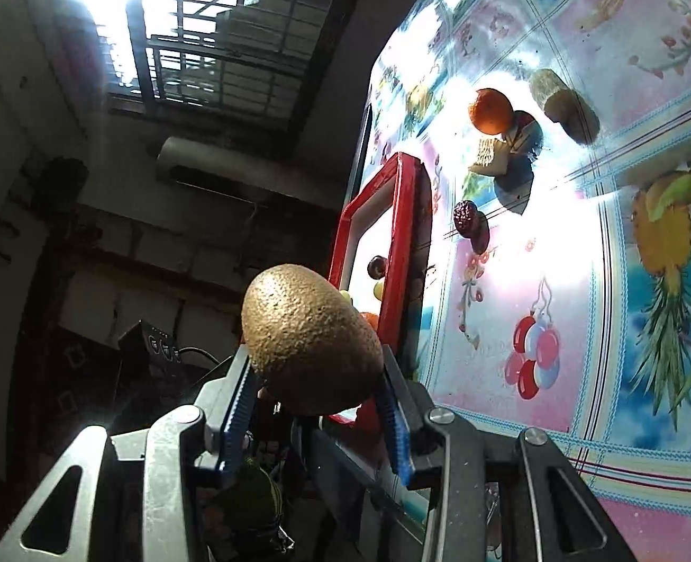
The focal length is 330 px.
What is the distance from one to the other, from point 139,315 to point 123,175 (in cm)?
105.0

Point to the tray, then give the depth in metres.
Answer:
(408, 219), 0.321 metres

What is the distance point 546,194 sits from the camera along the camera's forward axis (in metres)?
0.168

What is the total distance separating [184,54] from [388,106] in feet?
5.732

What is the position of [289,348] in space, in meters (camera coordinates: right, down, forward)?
(-0.016, 0.020, 0.094)

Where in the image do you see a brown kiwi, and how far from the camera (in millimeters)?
(310, 337), 95 millimeters

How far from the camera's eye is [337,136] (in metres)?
1.879

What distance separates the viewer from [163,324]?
1.999m

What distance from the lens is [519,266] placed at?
18.2 centimetres

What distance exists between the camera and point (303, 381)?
0.304 ft

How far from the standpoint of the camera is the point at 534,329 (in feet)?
0.519

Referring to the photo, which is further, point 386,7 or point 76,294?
point 76,294

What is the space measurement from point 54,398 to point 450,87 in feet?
9.572

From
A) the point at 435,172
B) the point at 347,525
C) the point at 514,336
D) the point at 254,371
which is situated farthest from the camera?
the point at 435,172

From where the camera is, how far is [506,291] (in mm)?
189

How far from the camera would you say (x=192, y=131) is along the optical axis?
1966 mm

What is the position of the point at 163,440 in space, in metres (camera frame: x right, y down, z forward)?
(-0.042, 0.038, 0.061)

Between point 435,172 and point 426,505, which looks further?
point 435,172

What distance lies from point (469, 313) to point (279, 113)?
2268 mm
